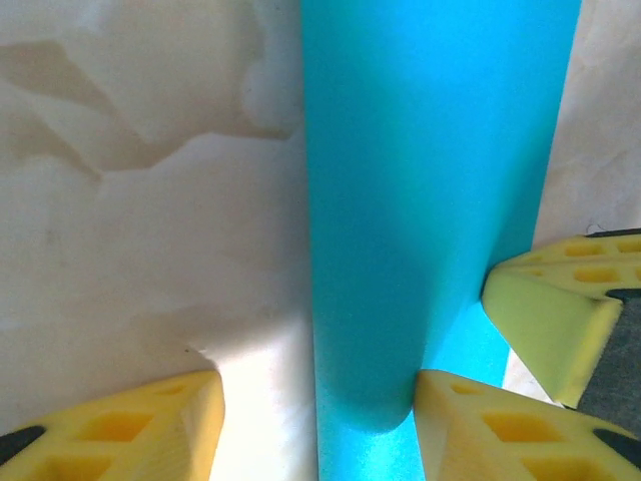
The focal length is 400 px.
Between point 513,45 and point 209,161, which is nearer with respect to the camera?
point 209,161

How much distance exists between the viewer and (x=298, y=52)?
72 mm

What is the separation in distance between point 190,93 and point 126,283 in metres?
0.036

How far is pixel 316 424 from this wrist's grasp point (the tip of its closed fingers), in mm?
27

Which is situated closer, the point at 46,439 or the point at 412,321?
the point at 46,439

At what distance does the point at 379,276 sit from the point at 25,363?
0.072 metres

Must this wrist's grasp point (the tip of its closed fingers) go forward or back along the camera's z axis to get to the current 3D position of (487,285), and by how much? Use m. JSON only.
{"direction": "forward", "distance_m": 0.029}

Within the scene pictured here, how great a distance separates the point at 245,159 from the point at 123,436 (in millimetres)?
56

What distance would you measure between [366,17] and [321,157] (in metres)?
0.026

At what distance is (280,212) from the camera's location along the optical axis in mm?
83

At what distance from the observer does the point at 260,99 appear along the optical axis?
72mm

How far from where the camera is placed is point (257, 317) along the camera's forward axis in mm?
90

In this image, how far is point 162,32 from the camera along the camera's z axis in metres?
0.061

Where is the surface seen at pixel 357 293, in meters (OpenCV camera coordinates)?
(0.010, 0.012, 0.093)

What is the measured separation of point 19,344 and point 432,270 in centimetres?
8.9

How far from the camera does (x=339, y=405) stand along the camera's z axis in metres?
0.107

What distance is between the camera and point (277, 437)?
0.355 ft

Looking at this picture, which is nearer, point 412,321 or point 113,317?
point 113,317

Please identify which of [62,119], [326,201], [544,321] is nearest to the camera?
[62,119]

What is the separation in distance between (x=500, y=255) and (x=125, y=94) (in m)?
0.111

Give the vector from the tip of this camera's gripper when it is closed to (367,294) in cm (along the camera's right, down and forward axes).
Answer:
(1.2, -2.2, 0.0)

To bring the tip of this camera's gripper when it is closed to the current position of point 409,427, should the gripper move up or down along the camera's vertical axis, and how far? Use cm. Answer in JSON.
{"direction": "down", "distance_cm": 2.1}

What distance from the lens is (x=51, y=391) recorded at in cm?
7.4

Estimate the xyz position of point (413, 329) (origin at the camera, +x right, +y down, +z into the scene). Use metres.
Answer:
(0.026, 0.023, 0.105)

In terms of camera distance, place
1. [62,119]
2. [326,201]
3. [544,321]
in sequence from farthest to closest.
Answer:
[544,321]
[326,201]
[62,119]

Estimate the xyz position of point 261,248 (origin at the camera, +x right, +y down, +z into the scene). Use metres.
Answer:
(-0.011, 0.001, 0.084)

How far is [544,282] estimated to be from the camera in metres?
0.106
